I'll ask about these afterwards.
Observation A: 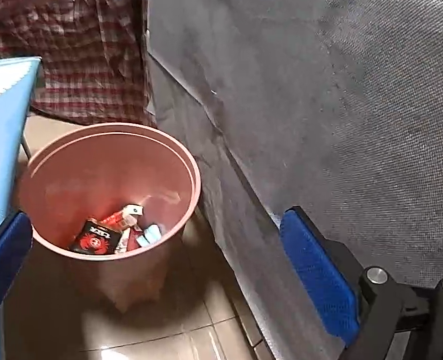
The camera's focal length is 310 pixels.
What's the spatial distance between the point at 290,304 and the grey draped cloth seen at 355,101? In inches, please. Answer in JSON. {"value_in": 7.6}
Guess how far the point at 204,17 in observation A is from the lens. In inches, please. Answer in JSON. {"value_in": 12.3}
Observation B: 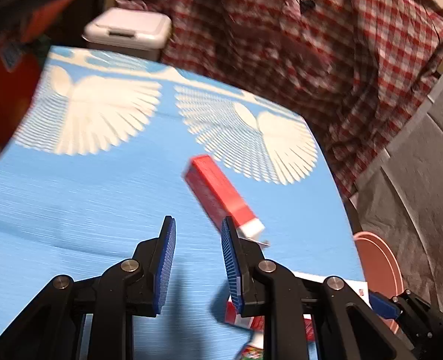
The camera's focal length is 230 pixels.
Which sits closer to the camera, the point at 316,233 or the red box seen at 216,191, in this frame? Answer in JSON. {"value": "red box seen at 216,191"}
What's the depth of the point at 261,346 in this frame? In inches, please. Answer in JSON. {"value_in": 6.5}
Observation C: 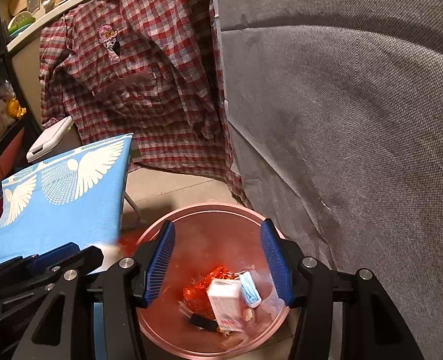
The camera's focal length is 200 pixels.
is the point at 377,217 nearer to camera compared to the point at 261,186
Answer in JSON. {"value": true}
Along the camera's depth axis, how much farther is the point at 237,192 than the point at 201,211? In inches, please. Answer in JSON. {"value_in": 10.7}
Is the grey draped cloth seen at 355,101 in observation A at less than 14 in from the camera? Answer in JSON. {"value": true}
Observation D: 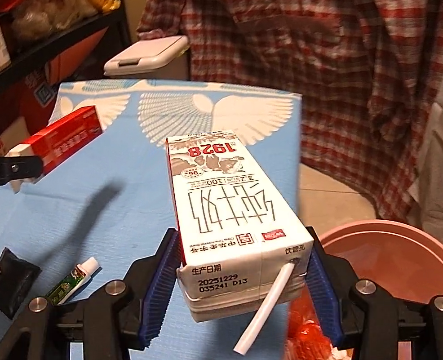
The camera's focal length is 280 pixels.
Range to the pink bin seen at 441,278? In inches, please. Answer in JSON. {"value_in": 10.2}
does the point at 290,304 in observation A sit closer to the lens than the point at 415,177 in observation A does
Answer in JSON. {"value": false}
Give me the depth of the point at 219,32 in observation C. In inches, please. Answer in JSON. {"value_in": 12.2}
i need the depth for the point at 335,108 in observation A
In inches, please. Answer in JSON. {"value_in": 6.6}
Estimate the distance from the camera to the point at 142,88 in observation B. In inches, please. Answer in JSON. {"value_in": 12.0}
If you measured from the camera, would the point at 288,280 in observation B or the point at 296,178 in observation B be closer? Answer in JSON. {"value": "point at 288,280 in observation B"}
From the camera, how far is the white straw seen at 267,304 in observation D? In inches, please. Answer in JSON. {"value_in": 3.6}
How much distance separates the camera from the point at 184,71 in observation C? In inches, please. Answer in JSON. {"value_in": 15.5}
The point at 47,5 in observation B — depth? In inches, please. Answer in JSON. {"value_in": 8.5}
